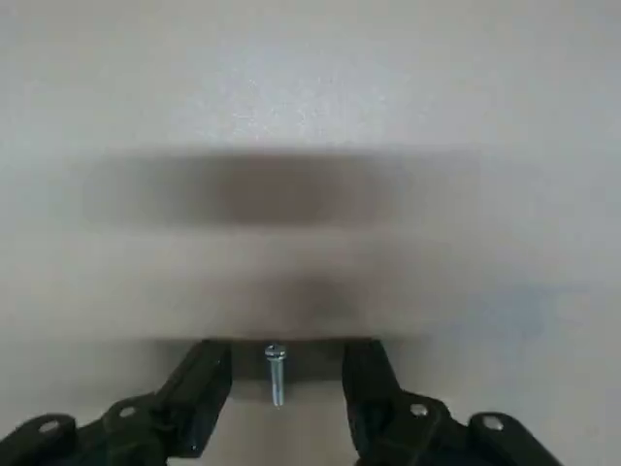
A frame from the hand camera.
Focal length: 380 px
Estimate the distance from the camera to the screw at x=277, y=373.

Approximately 0.162 m.

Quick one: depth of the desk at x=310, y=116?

Approximately 0.145 m.

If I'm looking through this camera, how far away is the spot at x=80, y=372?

Approximately 0.163 m.

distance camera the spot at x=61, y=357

Approximately 0.162 m.

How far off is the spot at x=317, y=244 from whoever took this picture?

Approximately 0.156 m.

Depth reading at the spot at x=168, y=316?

Approximately 0.160 m.

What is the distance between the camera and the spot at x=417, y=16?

Approximately 0.139 m.

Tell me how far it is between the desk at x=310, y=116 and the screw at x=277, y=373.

Approximately 0.108 m.

